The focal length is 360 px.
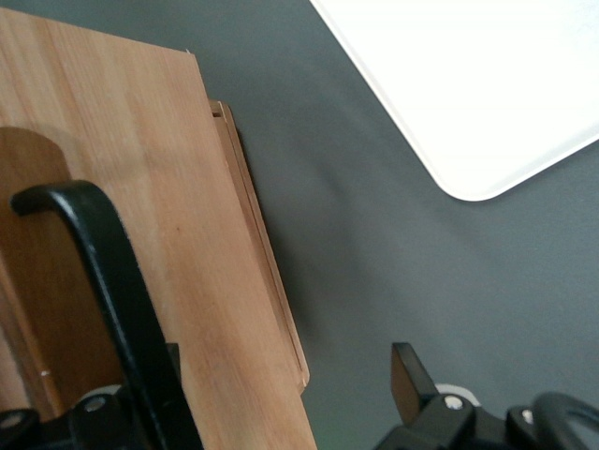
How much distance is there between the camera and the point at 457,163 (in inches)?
11.77

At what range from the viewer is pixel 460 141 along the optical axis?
293mm

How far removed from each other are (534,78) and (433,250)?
156 millimetres

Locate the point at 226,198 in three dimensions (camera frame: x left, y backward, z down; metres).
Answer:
(0.044, -0.209, -0.016)

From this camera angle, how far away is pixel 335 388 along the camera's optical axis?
43.2 cm

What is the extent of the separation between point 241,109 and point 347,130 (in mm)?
124

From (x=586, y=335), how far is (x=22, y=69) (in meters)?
0.395

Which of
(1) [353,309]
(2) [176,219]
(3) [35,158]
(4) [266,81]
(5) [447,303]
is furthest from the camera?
(1) [353,309]

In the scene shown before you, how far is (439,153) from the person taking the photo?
30.3 centimetres

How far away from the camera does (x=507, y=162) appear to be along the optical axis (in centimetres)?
28.2

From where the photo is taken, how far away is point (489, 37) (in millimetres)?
266

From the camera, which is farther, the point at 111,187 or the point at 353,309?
the point at 353,309

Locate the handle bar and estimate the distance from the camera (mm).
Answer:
[113,282], 99 mm

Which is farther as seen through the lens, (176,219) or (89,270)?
(176,219)

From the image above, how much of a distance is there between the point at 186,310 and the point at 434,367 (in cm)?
29.0

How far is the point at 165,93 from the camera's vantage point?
0.185m

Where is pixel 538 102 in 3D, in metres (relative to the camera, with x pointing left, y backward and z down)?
(-0.173, -0.263, -0.090)

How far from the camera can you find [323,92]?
1.115ft
